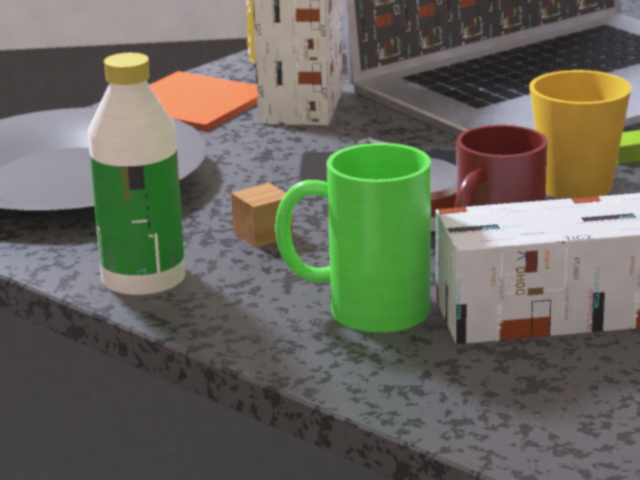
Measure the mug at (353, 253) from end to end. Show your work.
Physical size ≈ 12.4 cm
Edges: (353, 146), (353, 328)
Size in the image = 328 - 146 = 182 px
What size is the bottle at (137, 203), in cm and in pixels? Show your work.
Physical size ≈ 17.1 cm
Edges: (125, 53), (145, 293)
Size in the image = √((145 - 125)² + (293 - 53)²) = 241 px
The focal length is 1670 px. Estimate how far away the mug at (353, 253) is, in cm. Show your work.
Distance from the camera = focal length · physical size / size in the image = 1670 · 12.4 / 182 = 113.8 cm
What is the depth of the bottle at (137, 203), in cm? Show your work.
Distance from the camera = focal length · physical size / size in the image = 1670 · 17.1 / 241 = 118.5 cm
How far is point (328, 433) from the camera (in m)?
1.043
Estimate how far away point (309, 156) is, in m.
1.410
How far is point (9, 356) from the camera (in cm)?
275.1
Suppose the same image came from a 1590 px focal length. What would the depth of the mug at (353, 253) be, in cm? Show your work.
Distance from the camera = focal length · physical size / size in the image = 1590 · 12.4 / 182 = 108.3 cm
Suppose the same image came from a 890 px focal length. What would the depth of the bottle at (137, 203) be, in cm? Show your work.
Distance from the camera = focal length · physical size / size in the image = 890 · 17.1 / 241 = 63.1 cm
